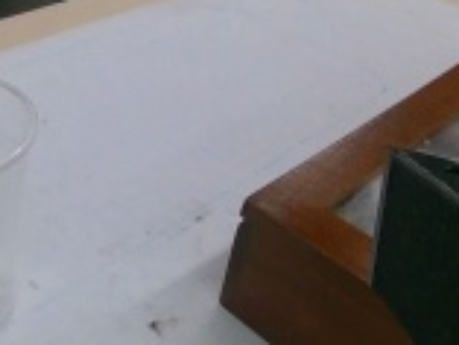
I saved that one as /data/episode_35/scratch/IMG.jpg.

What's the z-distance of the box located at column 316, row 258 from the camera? 23.9 cm
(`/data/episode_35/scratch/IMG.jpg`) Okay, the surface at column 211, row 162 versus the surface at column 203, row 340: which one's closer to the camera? the surface at column 203, row 340
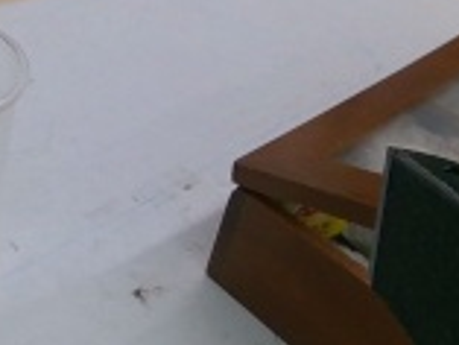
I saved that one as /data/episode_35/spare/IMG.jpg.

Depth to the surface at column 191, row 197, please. 31.5 cm
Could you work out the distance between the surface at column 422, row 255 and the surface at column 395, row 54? 41.9 cm
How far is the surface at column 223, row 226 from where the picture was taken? 25.8 cm
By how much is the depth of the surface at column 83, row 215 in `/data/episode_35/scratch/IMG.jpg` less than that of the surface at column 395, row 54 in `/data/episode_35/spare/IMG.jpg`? 18.0 cm
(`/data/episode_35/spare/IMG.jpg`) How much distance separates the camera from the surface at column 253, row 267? 25.5 cm
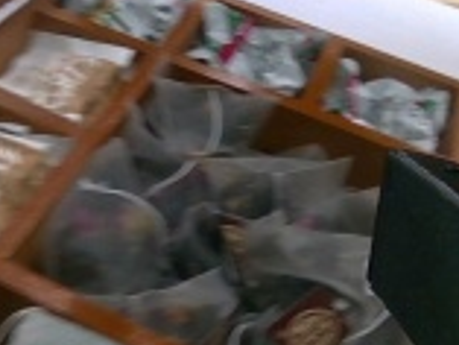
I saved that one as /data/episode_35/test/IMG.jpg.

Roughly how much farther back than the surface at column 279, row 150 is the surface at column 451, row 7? 26.8 cm
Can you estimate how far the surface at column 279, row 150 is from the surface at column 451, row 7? 33.0 cm
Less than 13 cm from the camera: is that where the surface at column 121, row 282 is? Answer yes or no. no
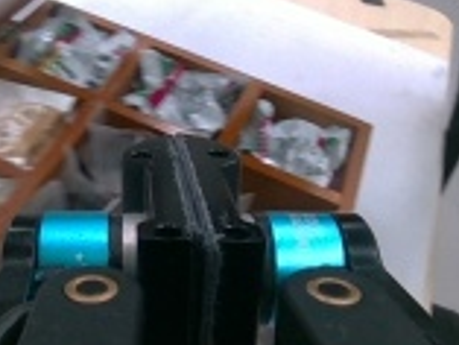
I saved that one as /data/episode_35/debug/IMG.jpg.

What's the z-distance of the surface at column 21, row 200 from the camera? 24.6 cm
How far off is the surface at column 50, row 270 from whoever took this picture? 8.9 cm
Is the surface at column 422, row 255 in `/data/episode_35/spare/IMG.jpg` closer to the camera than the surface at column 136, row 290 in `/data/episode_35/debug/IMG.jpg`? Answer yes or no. no
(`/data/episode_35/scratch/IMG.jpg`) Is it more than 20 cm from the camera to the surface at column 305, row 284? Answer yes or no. yes
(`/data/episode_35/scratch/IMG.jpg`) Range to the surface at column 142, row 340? 26.1 cm
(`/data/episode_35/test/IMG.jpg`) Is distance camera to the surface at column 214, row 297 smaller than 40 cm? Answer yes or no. yes
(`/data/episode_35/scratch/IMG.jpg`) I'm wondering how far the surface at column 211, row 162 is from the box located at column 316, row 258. 14.3 cm
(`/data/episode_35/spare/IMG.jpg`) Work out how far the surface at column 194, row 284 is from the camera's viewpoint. 27.0 cm
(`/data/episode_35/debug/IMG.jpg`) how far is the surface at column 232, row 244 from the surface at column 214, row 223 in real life 0.6 cm
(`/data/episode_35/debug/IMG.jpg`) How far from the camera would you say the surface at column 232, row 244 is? 8.7 cm
